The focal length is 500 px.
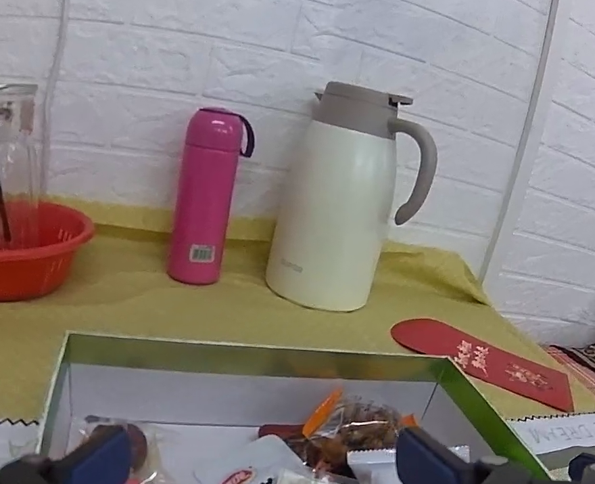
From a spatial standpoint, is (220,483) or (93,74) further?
(93,74)

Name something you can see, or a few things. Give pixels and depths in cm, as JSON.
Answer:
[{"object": "box", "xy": [257, 351], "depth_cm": 32.2}]

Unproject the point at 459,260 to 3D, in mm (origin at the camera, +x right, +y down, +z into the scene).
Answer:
(249, 25, 748)

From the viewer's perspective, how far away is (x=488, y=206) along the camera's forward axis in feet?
2.481

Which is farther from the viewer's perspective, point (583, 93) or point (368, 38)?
point (583, 93)

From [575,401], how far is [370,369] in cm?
30.9

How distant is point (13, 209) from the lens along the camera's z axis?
1.466 ft

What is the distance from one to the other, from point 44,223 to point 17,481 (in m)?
0.513

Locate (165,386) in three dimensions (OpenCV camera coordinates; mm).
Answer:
(-87, 94, 312)

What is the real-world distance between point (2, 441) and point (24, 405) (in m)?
0.040

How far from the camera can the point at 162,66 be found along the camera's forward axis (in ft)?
1.833

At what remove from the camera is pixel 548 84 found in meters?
0.705

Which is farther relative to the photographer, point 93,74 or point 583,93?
point 583,93

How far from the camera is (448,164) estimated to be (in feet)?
2.337

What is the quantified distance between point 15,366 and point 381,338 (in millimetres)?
376

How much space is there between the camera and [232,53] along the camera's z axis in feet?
1.898

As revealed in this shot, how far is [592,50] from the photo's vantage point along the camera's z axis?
713 millimetres

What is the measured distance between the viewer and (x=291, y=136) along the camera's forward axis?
63.3 cm
